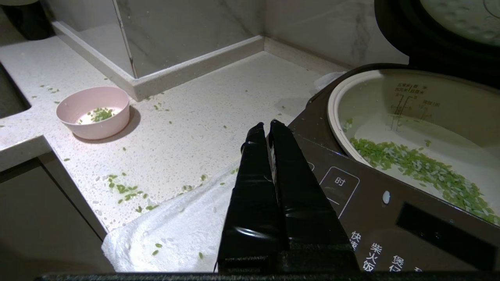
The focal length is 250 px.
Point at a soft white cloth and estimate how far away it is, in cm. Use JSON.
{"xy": [181, 225], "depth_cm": 32.7}
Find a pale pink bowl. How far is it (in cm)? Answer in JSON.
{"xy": [99, 96], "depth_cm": 49.1}
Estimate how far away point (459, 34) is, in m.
0.29
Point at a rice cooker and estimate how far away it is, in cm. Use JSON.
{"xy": [396, 129], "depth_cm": 36.3}
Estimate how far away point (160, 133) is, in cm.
46.4
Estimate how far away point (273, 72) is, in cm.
66.0
